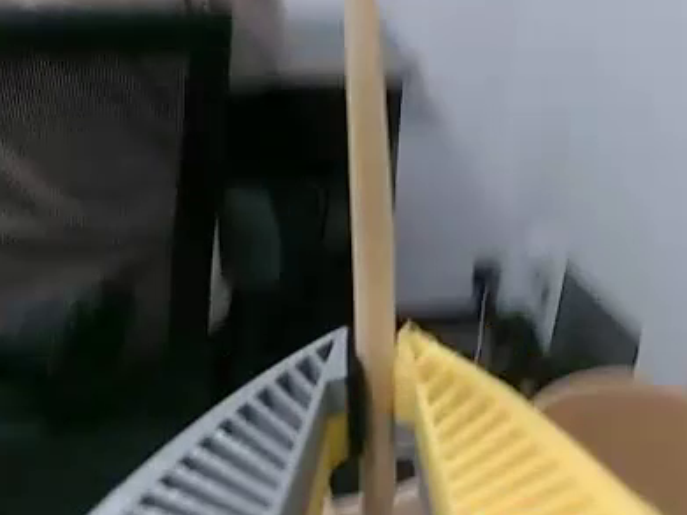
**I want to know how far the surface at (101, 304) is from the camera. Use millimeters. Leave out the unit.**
699

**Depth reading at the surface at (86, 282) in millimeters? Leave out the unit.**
692

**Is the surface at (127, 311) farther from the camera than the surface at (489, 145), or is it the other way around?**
surface at (489, 145)

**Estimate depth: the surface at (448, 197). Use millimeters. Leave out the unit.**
1565

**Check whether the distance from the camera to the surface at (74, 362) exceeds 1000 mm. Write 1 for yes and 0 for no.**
0

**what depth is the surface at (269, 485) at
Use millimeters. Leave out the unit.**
94

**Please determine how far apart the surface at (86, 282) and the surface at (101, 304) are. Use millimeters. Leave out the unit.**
23

